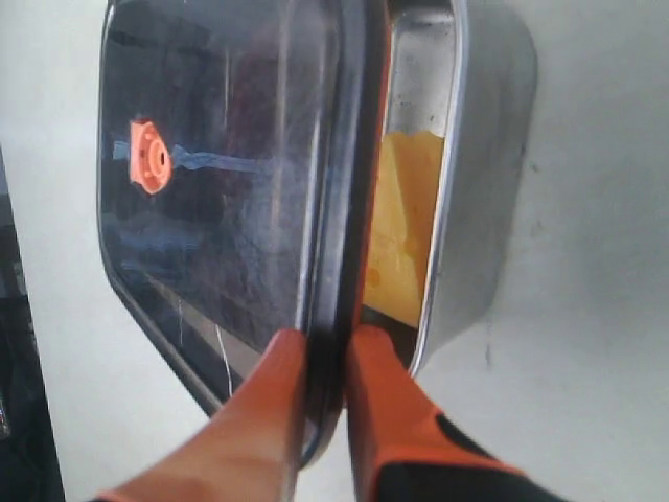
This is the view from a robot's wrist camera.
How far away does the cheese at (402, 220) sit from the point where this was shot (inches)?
6.8
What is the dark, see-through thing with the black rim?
It looks like a lid for a container.
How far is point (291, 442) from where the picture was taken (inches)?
3.4
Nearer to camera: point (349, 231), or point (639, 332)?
point (349, 231)
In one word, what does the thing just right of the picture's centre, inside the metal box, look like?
Cheese
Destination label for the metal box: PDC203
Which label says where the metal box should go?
The metal box should go to PDC203.
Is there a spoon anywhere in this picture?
No, there's no spoon.
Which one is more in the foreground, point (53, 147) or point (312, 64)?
point (312, 64)
